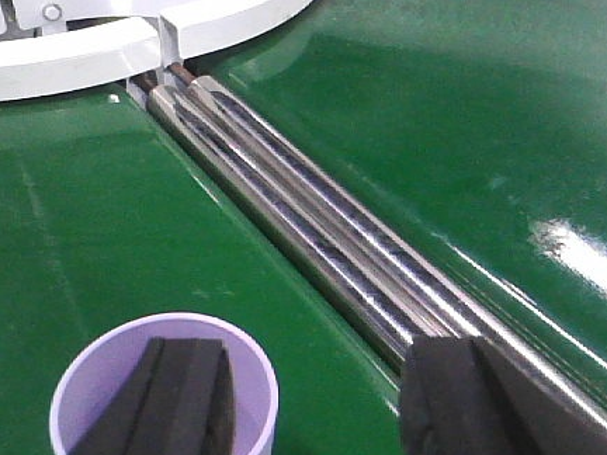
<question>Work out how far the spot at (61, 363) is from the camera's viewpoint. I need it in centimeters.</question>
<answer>It's roughly 38.0 cm from the lens.</answer>
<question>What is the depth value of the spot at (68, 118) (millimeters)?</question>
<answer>Roughly 550 mm from the viewpoint.</answer>
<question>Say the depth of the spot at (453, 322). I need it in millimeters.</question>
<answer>416 mm, roughly.</answer>
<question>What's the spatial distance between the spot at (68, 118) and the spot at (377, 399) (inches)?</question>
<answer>approx 13.3 in</answer>
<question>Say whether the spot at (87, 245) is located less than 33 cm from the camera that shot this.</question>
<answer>No.</answer>
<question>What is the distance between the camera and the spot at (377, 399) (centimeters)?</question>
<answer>I'd estimate 37.4 cm.</answer>
